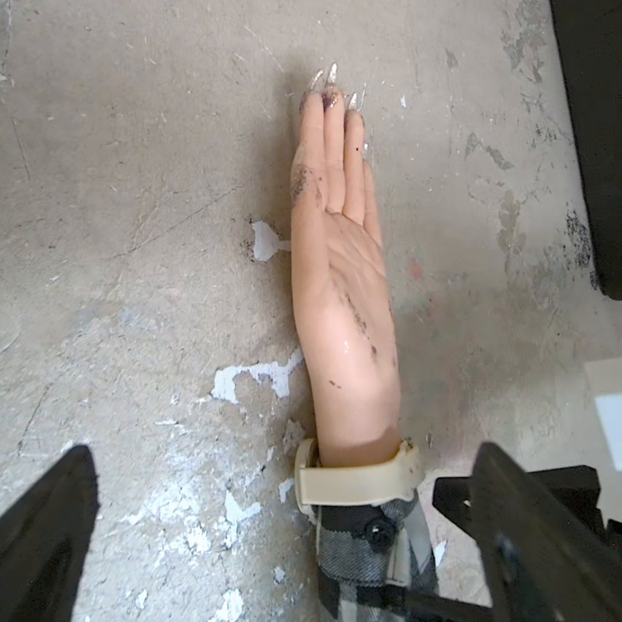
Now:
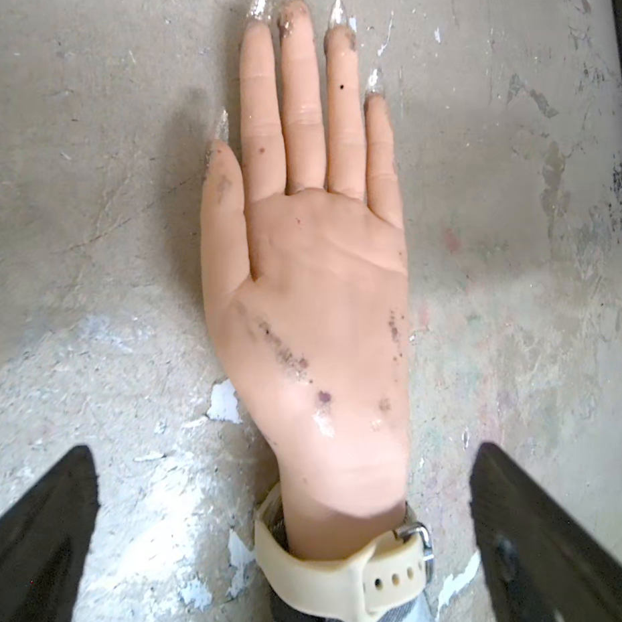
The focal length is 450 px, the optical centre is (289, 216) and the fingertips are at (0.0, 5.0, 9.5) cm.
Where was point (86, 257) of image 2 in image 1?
[125, 263]
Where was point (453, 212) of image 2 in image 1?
[417, 245]
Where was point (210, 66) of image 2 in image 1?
[220, 124]
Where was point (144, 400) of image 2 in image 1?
[164, 376]
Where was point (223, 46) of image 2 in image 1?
[231, 109]
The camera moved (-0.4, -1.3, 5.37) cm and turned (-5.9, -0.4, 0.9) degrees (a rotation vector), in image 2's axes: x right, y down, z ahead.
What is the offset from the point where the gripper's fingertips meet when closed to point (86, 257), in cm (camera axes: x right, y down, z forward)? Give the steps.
Match in image 1: (125, 263)
Lens distortion: small
With the camera's turn undone = (125, 263) rotated by (5.9, 0.4, -0.9) degrees = (130, 219)
Disparity in x = 130 − 86 = 44 px
Pixels from centre = 130 − 289 = -159 px
Depth = (focal length × move right − pixels from centre × move ahead) ÷ disparity = (450 × (-0.4) − (-159) × 5.37) ÷ 44 = (-180 − (-853.83)) ÷ 44 = 673.83 ÷ 44 = 15.3 cm
Right of the camera = (x − centre x) × depth ÷ focal length = (86 − 289) × 15.3 ÷ 450 = -6.9 cm
Down from the camera = (y − centre y) × depth ÷ focal length = (257 − 216) × 15.3 ÷ 450 = 1.4 cm
Offset = (right, down, depth) − fingertips = (-6.9, 1.4, 15.3) − (0.0, 5.0, 9.5) = (-6.9, -3.6, 5.8) cm
If I closed now, would that point be between the fingertips? no
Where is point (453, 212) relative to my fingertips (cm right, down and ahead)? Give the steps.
Match in image 1: (417, 245)
Lens distortion: small
With the camera's turn undone = (417, 245) rotated by (5.9, 0.4, -0.9) degrees = (420, 197)
Disparity in x = 420 − 453 = -33 px
Pixels from centre = 420 − 289 = 131 px
Depth = (focal length × move right − pixels from centre × move ahead) ÷ disparity = (450 × (-0.4) − 131 × 5.37) ÷ (-33) = (-180 − 703.47) ÷ (-33) = -883.47 ÷ (-33) = 26.8 cm
Right of the camera = (x − centre x) × depth ÷ focal length = (453 − 289) × 26.8 ÷ 450 = 9.8 cm
Down from the camera = (y − centre y) × depth ÷ focal length = (212 − 216) × 26.8 ÷ 450 = -0.2 cm
Offset = (right, down, depth) − fingertips = (9.8, -0.2, 26.8) − (0.0, 5.0, 9.5) = (9.8, -5.2, 17.3) cm
If I closed now, would that point be between the fingertips? no
